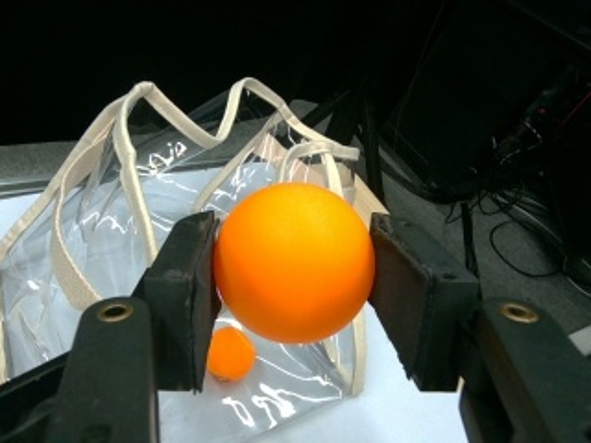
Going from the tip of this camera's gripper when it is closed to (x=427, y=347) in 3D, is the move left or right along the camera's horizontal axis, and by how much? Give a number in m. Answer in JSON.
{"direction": "right", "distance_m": 0.025}

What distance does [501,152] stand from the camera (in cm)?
167.2

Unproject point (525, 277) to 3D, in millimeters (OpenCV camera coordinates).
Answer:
(808, 199, 1491)

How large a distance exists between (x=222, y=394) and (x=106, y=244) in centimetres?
17.1

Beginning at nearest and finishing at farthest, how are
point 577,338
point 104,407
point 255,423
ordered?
point 104,407
point 255,423
point 577,338

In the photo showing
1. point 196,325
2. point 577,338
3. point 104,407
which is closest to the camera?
point 104,407

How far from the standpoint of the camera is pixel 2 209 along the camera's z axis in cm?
35.0

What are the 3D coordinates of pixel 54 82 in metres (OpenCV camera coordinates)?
(-0.676, -0.392, 1.064)

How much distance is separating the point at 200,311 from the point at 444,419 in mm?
337

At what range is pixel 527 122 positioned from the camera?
1611 millimetres

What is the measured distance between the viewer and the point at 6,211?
1.147 feet

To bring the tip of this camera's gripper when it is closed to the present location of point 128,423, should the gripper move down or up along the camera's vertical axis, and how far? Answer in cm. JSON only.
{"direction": "down", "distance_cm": 1.7}

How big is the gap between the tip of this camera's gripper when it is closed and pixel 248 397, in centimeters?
23.7

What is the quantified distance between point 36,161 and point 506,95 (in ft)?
4.947

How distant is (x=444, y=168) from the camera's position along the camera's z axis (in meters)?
1.616

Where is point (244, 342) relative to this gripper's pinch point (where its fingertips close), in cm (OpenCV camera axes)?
(-3.7, 8.4, 18.6)

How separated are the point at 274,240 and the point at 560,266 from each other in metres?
1.793

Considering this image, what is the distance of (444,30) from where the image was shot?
1.328 metres

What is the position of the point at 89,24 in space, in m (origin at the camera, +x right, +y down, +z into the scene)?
(-0.541, -0.518, 1.004)

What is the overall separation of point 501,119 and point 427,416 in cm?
130.8

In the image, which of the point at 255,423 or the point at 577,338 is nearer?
the point at 255,423

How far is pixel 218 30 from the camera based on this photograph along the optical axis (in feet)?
3.944

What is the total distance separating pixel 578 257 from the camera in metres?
1.499

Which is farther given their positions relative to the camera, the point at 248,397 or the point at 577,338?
the point at 577,338

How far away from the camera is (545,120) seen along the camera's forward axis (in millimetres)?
1655

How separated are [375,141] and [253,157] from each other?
1166 millimetres
